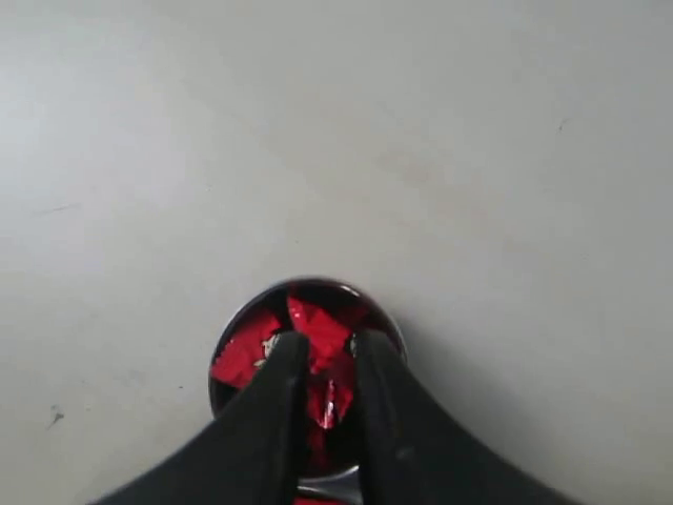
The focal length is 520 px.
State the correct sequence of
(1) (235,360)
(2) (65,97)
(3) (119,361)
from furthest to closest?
(2) (65,97), (3) (119,361), (1) (235,360)

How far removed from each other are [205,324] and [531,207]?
169 millimetres

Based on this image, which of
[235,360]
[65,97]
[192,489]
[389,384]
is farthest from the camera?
[65,97]

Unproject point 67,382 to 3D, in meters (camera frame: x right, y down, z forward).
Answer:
(-0.126, 0.072, 0.246)

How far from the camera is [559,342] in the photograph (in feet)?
0.81

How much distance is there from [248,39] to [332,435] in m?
0.20

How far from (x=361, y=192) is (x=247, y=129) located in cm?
6.6

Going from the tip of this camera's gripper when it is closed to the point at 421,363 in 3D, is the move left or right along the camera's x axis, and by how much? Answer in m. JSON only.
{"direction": "right", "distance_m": 0.041}

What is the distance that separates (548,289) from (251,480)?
220 mm

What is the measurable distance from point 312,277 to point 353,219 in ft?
0.12

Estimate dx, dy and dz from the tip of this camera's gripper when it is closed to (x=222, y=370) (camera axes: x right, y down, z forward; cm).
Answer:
(-3.7, 1.5, 5.2)

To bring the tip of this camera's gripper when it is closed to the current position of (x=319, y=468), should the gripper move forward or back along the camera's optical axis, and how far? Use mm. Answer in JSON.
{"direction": "forward", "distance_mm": 45}

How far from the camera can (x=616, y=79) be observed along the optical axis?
26.8 centimetres

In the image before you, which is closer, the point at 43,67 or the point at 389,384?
the point at 389,384

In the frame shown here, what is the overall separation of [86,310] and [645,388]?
0.874 ft

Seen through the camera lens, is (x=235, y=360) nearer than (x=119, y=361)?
Yes

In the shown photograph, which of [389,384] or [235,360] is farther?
[235,360]

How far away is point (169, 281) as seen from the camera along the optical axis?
0.830ft

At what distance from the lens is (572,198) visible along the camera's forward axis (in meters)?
0.26

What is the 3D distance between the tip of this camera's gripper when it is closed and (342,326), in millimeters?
56

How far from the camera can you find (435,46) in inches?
10.66

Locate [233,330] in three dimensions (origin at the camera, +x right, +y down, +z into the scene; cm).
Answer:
(-3.4, 3.4, 17.6)

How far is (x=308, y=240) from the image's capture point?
0.839 feet

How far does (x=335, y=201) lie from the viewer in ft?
0.85

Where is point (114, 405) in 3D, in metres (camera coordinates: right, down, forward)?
(-0.103, 0.082, 0.245)

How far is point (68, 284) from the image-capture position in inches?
9.97

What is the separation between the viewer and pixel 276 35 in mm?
273
